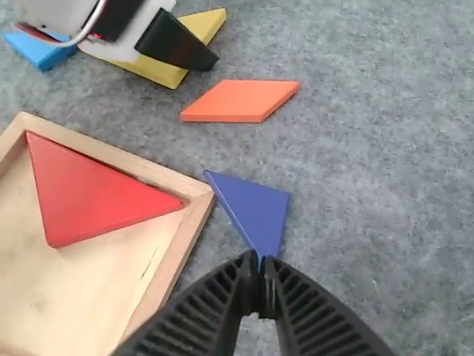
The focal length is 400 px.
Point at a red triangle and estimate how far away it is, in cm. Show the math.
Pixel: (89, 201)
Opposite edges: (70, 243), (106, 166)
Apparent size = √((106 − 70)² + (243 − 166)²) = 85 px
Physical size ≈ 4.4 cm
Depth = focal length × physical size / apparent size = 400 × 4.4 / 85 = 20.7 cm
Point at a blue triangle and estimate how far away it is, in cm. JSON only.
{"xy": [255, 206], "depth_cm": 21.6}
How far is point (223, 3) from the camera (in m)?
0.279
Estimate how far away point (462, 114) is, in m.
0.256
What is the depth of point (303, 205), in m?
0.229
